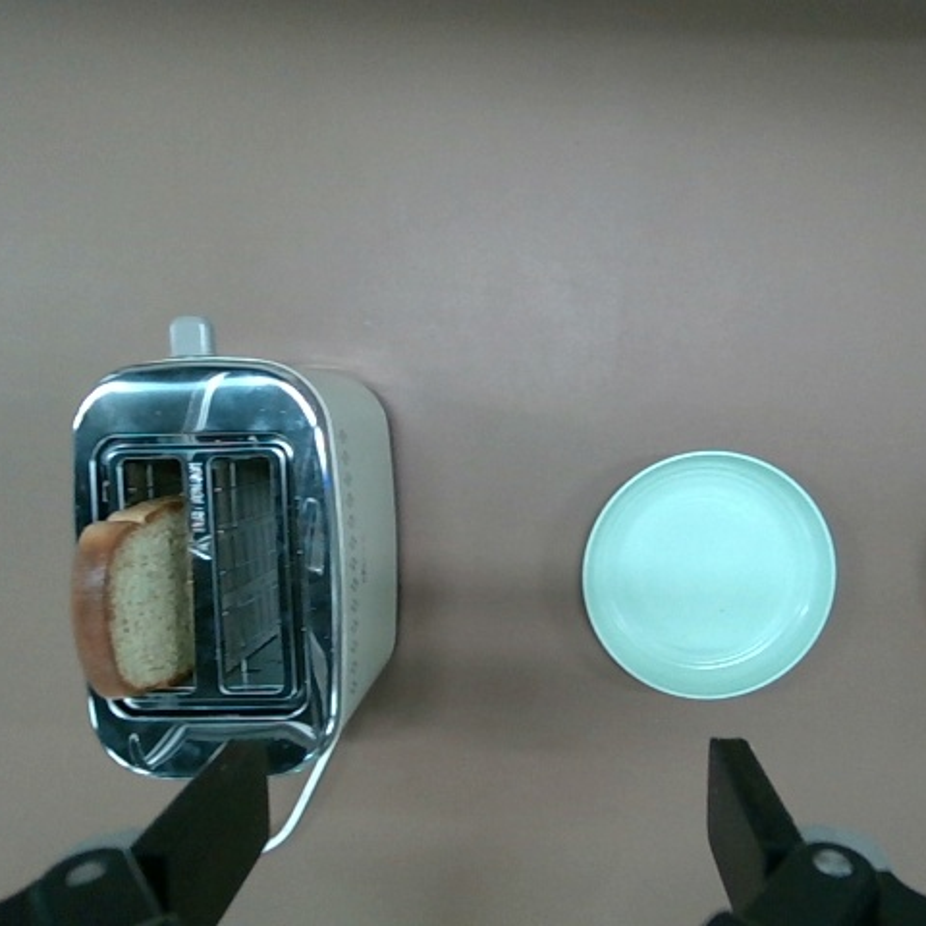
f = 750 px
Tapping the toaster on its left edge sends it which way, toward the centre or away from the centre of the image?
Toward the centre.
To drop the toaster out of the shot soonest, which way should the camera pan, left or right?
Right.
